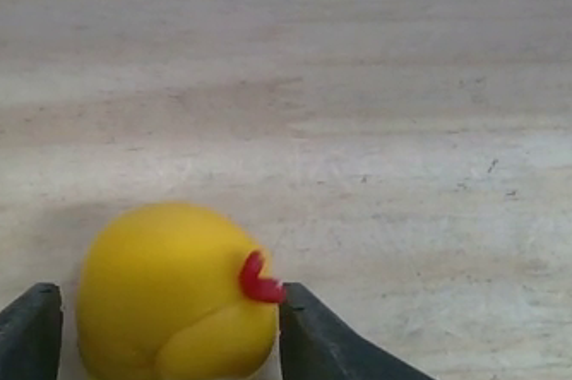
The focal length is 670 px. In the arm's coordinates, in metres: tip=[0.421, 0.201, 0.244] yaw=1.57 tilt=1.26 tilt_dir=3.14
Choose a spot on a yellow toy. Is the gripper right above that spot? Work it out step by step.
Yellow toy: at (180, 296)
Going straight down, the gripper lands at: (167, 296)
Error right in the image ~ 0.003 m
Error up in the image ~ -0.007 m
Image right, in the arm's axes = (cos(yaw), sin(yaw)) = (cos(1.57), sin(1.57)) = (0.001, 1.000)
Image up, in the arm's axes = (-sin(yaw), cos(yaw)) = (-1.000, 0.001)
Move = error right * image right + error up * image up = 0.003 * (0.001, 1.000) + (-0.007) * (-1.000, 0.001) = (0.007, 0.003) m
Target = tip + move = (0.421, 0.201) + (0.007, 0.003) = (0.428, 0.204) m
Distance to move = sqrt(0.007**2 + 0.003**2) = 0.008 m
Lined up (within 0.02 m)? 0.008 < 0.02, so yes
